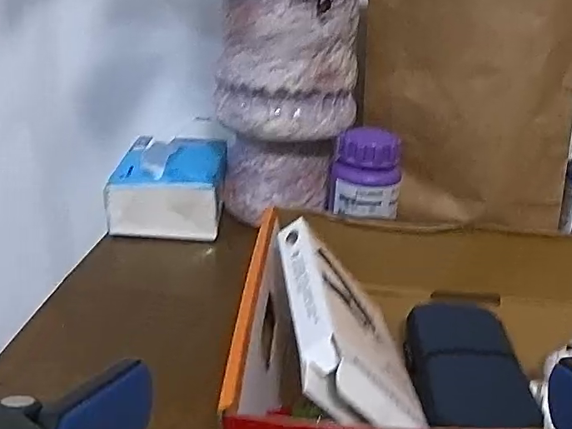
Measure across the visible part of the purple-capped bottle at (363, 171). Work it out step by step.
Actual size ~ 6.1 cm
Opposite edges: (331, 170), (400, 174)
Size in pixels = sqrt((400 - 331)**2 + (174 - 170)**2) = 69 px
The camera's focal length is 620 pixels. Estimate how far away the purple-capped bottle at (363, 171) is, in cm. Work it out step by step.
Depth = focal length * actual size / size in pixels = 620 * 6.1 / 69 = 54.8 cm
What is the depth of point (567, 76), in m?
0.543
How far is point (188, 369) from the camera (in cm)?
39.0
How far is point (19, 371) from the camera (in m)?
0.362
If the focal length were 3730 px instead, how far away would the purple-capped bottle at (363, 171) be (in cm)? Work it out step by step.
Depth = focal length * actual size / size in pixels = 3730 * 6.1 / 69 = 329.8 cm
